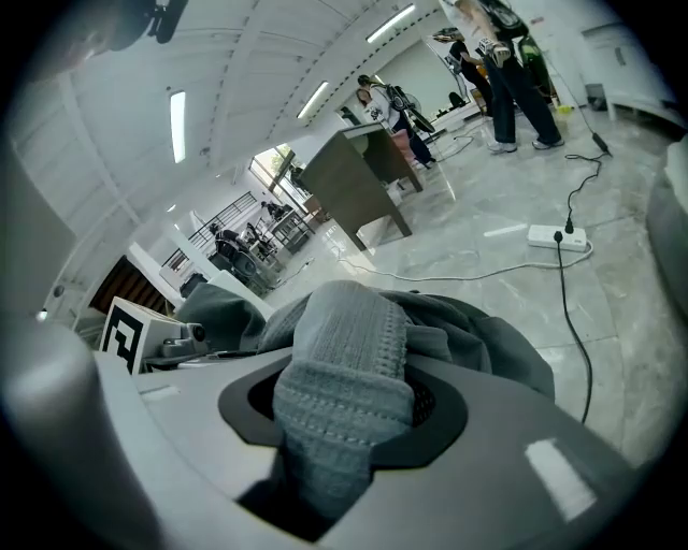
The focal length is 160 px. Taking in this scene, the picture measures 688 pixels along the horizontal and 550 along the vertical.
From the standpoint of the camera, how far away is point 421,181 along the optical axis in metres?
1.559

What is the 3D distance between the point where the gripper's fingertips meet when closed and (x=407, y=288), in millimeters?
664

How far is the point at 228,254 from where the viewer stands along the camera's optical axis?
2.319 meters

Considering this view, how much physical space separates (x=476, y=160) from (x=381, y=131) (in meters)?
0.900

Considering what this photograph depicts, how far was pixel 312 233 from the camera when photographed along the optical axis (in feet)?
12.497

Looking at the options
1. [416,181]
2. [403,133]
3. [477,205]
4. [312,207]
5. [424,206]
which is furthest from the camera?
[312,207]

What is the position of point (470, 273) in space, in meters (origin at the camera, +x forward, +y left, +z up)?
(0.521, -0.468, -0.016)

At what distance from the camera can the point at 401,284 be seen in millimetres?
746

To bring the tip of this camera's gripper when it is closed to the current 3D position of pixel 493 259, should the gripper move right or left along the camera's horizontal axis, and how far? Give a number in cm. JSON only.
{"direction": "right", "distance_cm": 55.8}

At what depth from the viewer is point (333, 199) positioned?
1032mm

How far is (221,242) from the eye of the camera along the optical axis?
220.1 centimetres

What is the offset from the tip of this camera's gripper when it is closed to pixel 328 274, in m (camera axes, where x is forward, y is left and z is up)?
(1.321, 0.141, 0.007)

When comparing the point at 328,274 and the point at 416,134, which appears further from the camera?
the point at 416,134

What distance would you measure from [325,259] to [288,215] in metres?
2.136

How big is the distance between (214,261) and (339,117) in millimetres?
5062

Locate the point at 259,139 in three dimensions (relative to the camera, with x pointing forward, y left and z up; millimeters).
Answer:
(3170, 2160, 3292)

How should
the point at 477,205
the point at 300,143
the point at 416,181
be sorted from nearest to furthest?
the point at 477,205
the point at 416,181
the point at 300,143

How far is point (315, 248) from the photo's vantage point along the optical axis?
8.277ft

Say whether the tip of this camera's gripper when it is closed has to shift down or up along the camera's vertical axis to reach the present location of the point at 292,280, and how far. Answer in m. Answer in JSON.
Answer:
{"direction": "down", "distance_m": 0.100}

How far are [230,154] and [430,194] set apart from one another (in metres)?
4.185

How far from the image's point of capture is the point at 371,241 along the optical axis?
1.320m

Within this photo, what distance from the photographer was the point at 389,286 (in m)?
0.794

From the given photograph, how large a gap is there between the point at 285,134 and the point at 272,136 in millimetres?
469

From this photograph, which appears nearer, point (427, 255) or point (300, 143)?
point (427, 255)

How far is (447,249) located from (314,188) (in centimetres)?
89.5

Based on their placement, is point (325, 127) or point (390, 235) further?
point (325, 127)

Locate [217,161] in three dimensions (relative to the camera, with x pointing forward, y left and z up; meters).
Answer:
(2.403, 2.559, 2.163)
